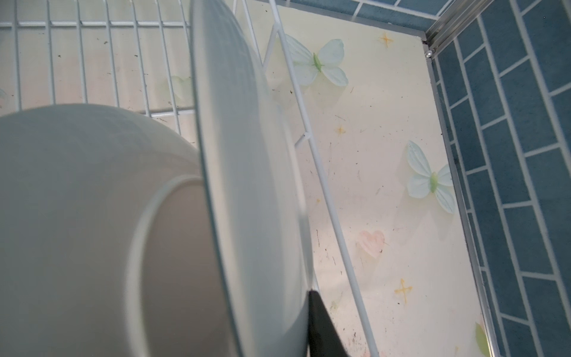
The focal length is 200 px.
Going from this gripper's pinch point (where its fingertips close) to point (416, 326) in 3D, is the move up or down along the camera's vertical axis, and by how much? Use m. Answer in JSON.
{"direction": "down", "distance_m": 0.110}

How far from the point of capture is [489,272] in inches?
12.99

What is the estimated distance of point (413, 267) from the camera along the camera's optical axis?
26.4 centimetres

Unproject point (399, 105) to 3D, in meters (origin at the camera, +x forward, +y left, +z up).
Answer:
(0.320, -0.174, 0.121)

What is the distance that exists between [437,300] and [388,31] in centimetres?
40.4

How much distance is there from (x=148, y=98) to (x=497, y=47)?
51.3 cm

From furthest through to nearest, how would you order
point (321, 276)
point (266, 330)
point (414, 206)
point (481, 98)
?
point (481, 98) → point (414, 206) → point (321, 276) → point (266, 330)

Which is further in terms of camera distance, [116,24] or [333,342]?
[116,24]

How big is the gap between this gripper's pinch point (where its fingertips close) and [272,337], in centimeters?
4.3

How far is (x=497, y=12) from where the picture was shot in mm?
322

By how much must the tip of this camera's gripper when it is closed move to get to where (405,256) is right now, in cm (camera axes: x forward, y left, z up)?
(17.0, -15.2, -3.5)

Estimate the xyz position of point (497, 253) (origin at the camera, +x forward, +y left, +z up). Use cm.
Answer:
(31.9, -33.0, -9.8)

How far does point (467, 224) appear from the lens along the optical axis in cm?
35.6

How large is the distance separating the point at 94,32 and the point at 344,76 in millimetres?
317

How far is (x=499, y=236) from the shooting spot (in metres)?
0.317

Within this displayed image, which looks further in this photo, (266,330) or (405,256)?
(405,256)

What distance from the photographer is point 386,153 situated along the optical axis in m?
0.294

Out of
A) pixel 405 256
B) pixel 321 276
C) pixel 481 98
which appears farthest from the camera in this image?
pixel 481 98

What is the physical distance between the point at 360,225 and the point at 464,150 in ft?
0.911

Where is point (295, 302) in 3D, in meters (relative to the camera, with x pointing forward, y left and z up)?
(0.064, -0.002, -0.034)

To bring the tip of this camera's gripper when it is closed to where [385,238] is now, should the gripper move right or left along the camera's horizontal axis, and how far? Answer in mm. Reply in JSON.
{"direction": "right", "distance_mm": 126}

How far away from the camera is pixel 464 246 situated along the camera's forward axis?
290 mm

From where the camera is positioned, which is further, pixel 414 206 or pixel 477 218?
pixel 477 218

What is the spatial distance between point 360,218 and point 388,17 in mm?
364

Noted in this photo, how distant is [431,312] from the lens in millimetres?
256

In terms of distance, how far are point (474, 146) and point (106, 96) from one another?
54.2 centimetres

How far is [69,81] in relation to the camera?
0.707 ft
